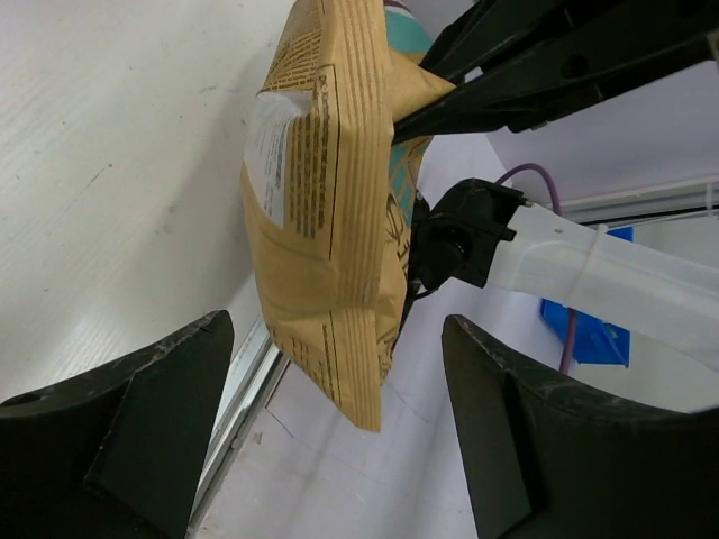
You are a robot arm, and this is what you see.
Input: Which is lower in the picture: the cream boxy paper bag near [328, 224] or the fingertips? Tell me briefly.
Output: In the picture, the fingertips appear lower than the cream boxy paper bag near [328, 224].
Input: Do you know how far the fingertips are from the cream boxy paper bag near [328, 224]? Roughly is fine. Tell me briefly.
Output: roughly 4 cm
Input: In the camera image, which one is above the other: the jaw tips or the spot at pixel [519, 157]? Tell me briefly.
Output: The spot at pixel [519, 157] appears above the jaw tips in the camera image.
